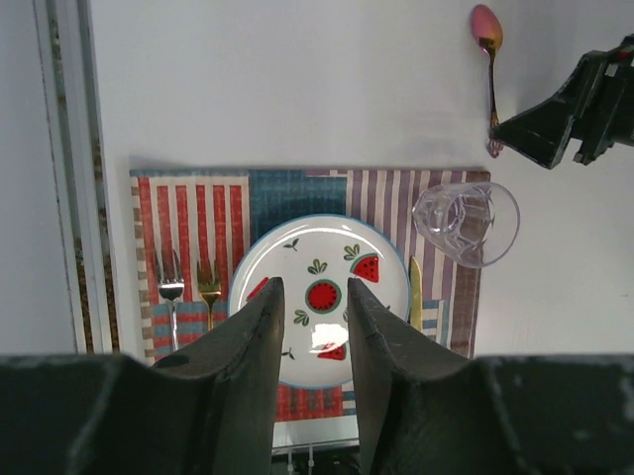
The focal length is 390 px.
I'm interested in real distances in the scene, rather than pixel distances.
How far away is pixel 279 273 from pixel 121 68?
0.26 metres

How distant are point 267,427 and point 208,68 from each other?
1.204 feet

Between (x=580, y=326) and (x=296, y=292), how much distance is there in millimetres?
400

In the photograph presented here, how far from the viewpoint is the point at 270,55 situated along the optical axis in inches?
15.23

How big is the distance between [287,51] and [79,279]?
1.141ft

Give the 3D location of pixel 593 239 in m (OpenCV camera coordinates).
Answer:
(0.360, 0.002, 0.501)

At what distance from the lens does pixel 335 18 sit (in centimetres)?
39.0

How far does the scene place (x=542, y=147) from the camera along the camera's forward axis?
365 mm

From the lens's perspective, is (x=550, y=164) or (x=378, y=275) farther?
(x=378, y=275)

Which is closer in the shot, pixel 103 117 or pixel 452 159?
pixel 103 117

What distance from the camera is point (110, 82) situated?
366 mm

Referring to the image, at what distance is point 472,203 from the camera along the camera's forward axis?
0.43 metres

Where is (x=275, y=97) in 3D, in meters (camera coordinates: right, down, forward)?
(-0.045, -0.145, 0.396)

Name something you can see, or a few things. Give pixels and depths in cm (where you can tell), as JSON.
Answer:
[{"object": "gold knife", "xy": [416, 292], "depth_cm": 46.5}, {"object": "watermelon plate", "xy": [327, 297], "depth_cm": 44.2}, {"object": "clear glass", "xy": [466, 223]}]

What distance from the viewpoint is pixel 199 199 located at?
40.0 cm

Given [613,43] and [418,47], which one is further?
[613,43]

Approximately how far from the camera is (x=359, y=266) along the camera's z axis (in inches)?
17.32

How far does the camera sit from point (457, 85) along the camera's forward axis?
0.43 meters
